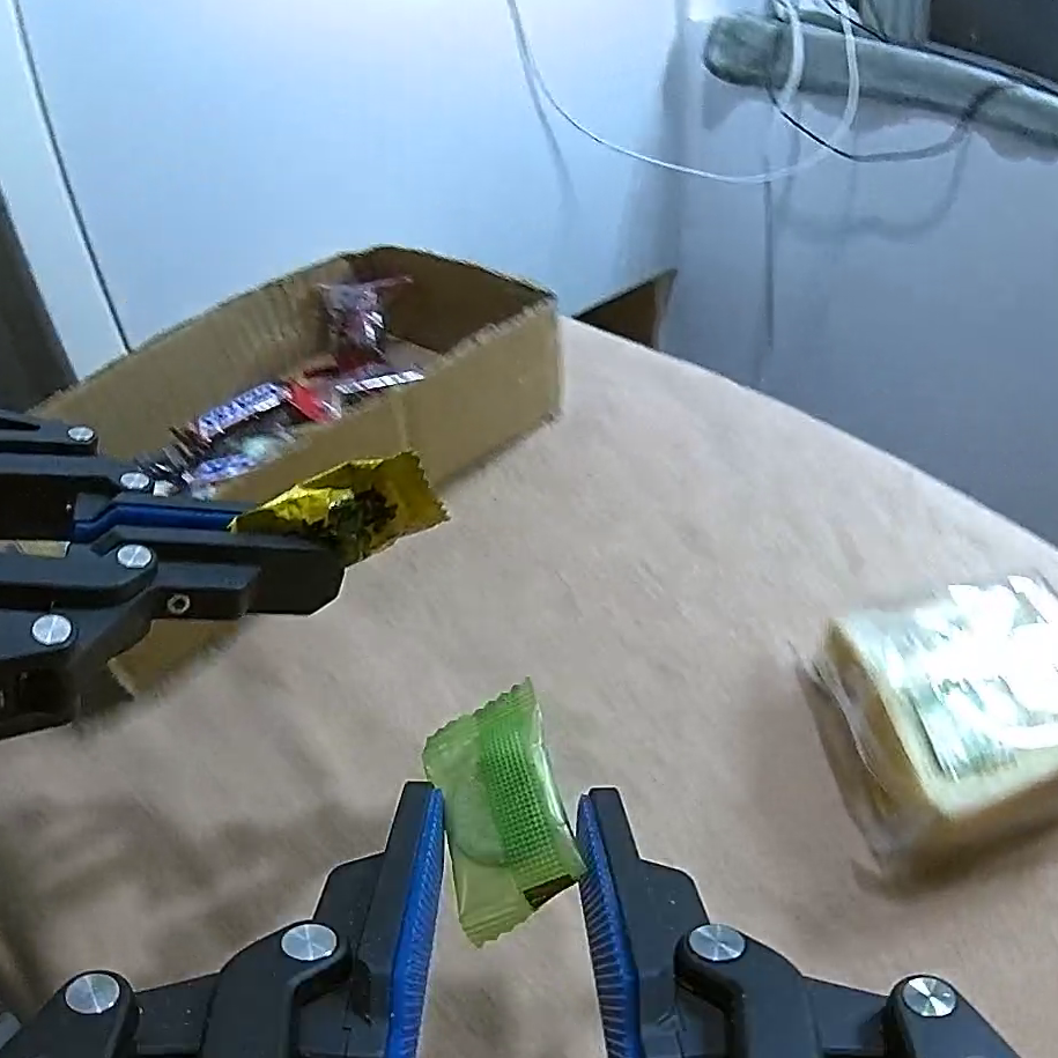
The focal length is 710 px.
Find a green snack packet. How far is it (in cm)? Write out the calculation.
Pixel: (504, 822)
Edge pixels: (470, 713), (529, 919)
Size in the image = sqrt((529 - 470)^2 + (919 - 713)^2) = 214 px
Actual size: about 4.1 cm
Depth = focal length * actual size / size in the image = 710 * 4.1 / 214 = 13.6 cm
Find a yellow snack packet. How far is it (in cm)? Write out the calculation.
Pixel: (348, 507)
Edge pixels: (319, 474), (360, 561)
Size in the image = sqrt((360 - 319)^2 + (561 - 474)^2) = 96 px
Actual size: about 2.6 cm
Depth = focal length * actual size / size in the image = 710 * 2.6 / 96 = 19.2 cm
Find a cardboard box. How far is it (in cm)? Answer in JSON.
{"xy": [487, 383], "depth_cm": 32.8}
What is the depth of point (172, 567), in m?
0.157
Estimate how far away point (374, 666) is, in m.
0.280
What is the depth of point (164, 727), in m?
0.268
